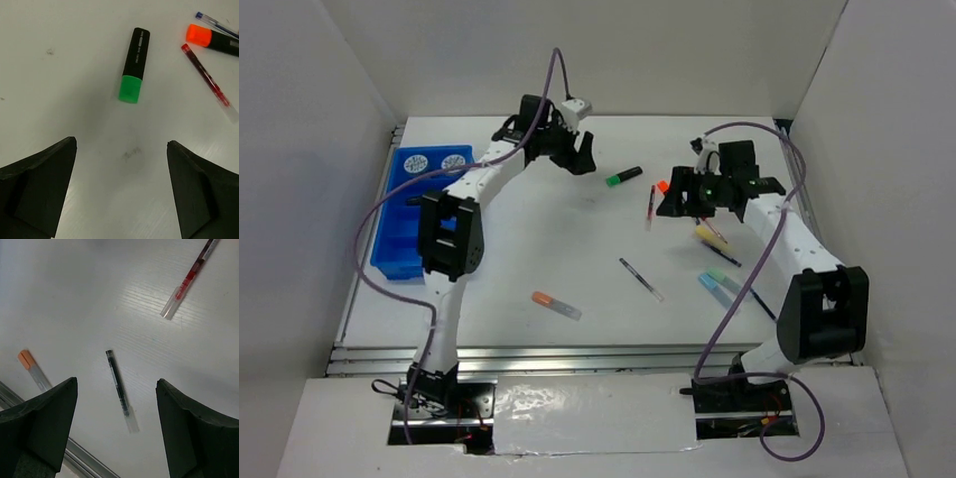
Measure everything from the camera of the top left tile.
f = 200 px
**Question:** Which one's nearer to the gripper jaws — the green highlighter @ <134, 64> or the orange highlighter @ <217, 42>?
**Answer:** That would be the green highlighter.

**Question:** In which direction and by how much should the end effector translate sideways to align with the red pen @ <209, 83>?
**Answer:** Probably 13 cm right.

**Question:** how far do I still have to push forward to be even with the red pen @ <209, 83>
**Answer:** 15 cm or so.

